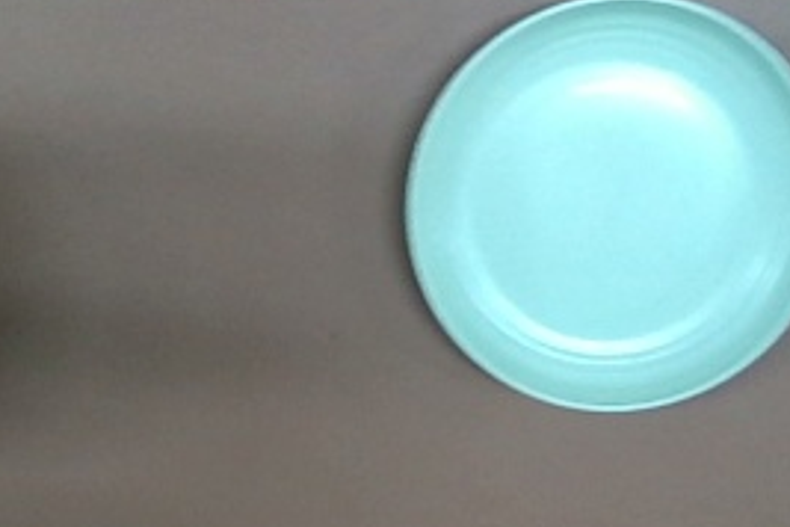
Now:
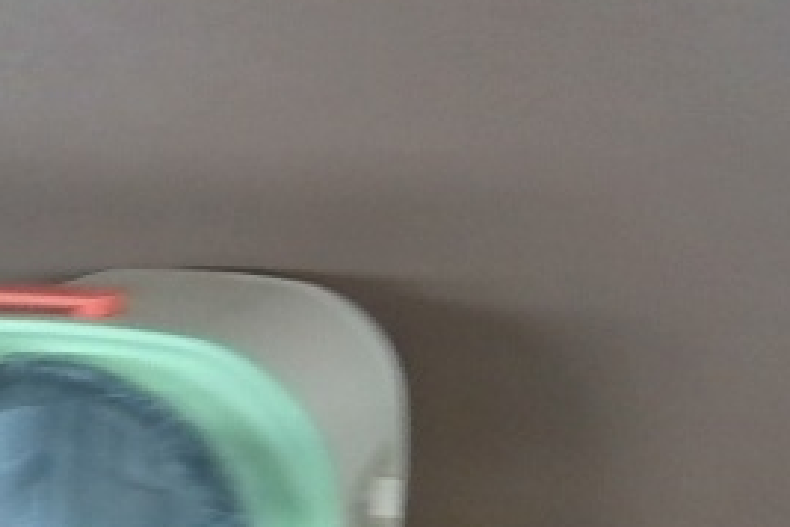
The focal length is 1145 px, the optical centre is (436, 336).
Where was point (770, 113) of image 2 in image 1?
out of view
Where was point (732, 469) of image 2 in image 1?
[117, 278]
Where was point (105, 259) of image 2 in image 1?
out of view
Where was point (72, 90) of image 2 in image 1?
out of view
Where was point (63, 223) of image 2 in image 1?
out of view
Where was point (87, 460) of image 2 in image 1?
out of view
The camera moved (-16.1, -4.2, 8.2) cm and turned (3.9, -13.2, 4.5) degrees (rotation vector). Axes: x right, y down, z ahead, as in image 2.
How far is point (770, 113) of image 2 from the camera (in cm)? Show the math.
Match in image 1: out of view, so can't triangulate
Depth by eye ≈ 48.5 cm
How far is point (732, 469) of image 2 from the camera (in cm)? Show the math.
Match in image 1: (117, 278)
Lens distortion: small
Without the rotation = (117, 278) rotated by (-3.9, 13.2, -4.5) degrees = (388, 371)
Disparity in x = 388 − 732 = -344 px
Pixels from centre = 388 − 436 = -48 px
Depth = (focal length × move right − pixels from centre × move ahead) / disparity = (1145 × (-16.1) − (-48) × 8.2) / (-344) = (-18434.5 − (-393.6)) / (-344) = -18040.9 / (-344) = 52.4 cm
